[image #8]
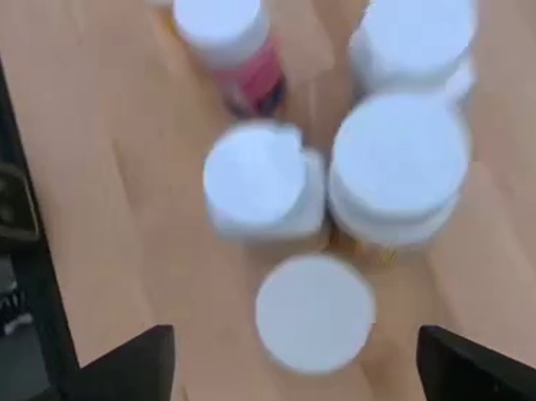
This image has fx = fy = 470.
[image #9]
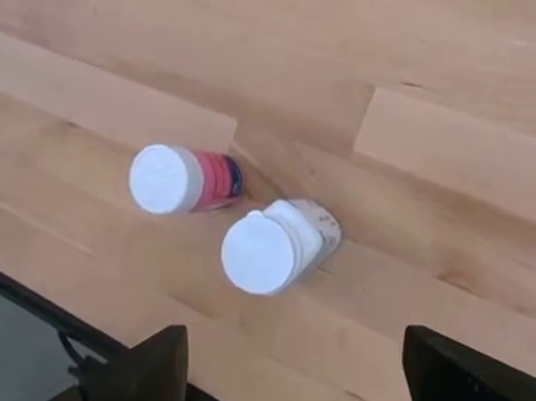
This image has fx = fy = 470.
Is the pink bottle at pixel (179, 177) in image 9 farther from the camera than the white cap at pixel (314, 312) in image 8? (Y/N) Y
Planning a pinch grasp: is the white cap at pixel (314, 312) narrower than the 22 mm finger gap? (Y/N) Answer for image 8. N
